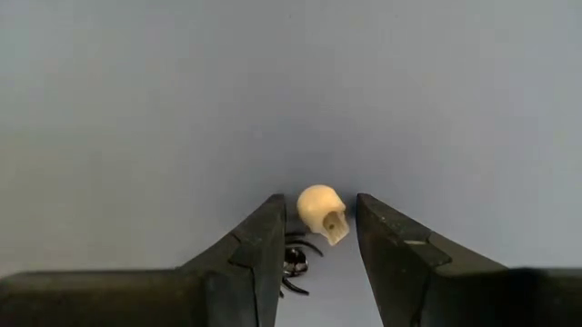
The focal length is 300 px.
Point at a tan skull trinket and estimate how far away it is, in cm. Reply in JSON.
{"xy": [322, 214], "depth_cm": 10.1}
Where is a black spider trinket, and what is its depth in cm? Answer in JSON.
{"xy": [296, 262], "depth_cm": 11.7}
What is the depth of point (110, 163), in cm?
10.8
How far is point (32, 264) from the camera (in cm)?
11.3
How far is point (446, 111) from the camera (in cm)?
11.0
